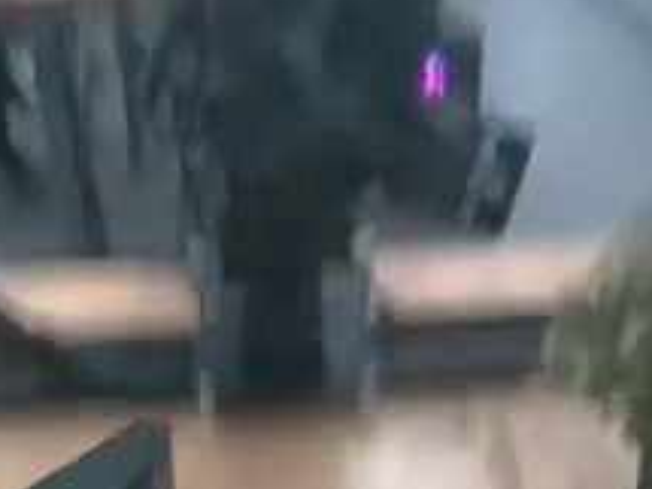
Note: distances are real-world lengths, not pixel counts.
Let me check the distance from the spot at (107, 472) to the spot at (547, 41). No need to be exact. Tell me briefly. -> Looks like 4027 mm.
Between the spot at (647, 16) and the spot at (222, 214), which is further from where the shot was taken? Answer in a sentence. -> That's the spot at (647, 16).
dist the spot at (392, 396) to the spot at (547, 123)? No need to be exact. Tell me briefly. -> Close to 2663 mm.
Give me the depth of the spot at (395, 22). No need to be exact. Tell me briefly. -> About 472 mm from the camera.
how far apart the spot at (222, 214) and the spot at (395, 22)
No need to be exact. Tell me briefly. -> Around 184 mm, point to point.
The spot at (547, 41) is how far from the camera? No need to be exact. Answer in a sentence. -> Its depth is about 3933 mm.
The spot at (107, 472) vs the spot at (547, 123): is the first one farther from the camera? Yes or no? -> No
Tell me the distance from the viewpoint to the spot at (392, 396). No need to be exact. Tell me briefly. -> Somewhere near 662 mm.
